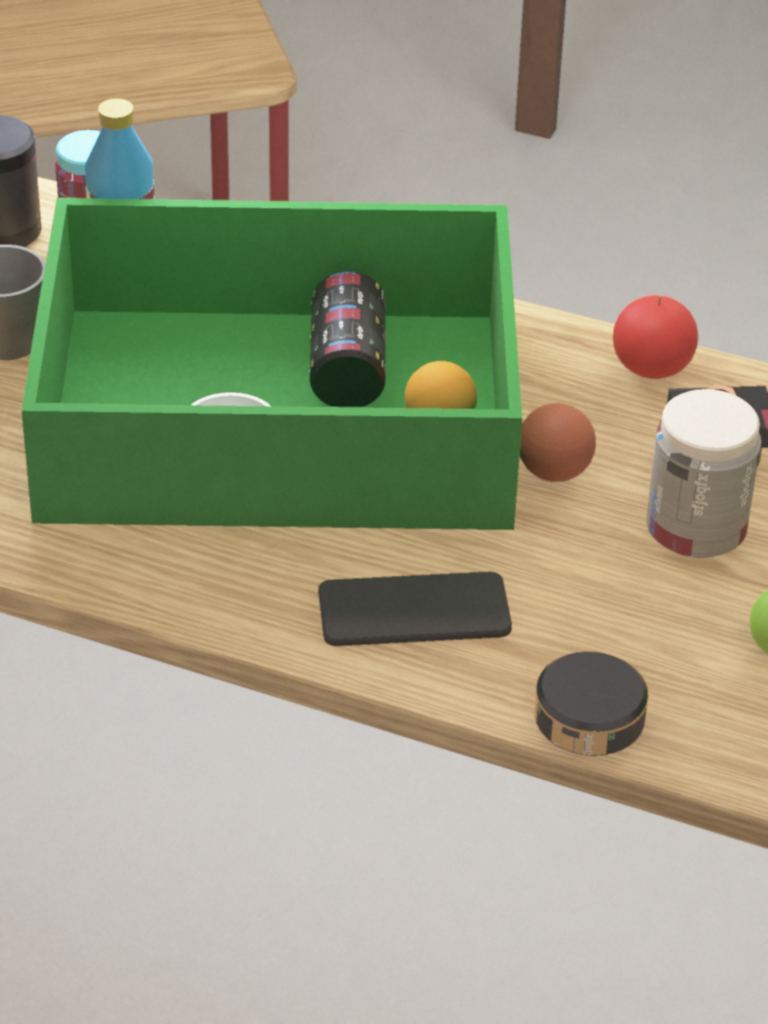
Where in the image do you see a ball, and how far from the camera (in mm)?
(557, 442), 2124 mm

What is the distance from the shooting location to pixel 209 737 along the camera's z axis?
3190mm

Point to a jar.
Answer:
[703, 473]

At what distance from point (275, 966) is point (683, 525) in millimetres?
1053

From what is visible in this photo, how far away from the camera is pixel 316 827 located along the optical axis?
308.1 centimetres

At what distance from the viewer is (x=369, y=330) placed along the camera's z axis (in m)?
2.219

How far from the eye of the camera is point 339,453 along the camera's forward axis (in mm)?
2067

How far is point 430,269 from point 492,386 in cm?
12.7

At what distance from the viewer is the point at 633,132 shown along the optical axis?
13.968 ft

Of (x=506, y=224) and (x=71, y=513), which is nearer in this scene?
(x=71, y=513)

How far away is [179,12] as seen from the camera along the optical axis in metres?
3.621

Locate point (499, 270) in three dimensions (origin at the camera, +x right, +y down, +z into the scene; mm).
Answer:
(100, -208, 2204)

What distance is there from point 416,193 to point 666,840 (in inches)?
55.23

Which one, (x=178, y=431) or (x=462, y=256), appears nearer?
(x=178, y=431)

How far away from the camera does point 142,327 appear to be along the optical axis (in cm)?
231.5

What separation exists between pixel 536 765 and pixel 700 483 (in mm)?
274

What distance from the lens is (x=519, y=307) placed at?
235.6 cm

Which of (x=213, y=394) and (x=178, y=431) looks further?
(x=213, y=394)

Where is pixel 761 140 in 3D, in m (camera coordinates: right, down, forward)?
(0.628, -0.618, 4.248)
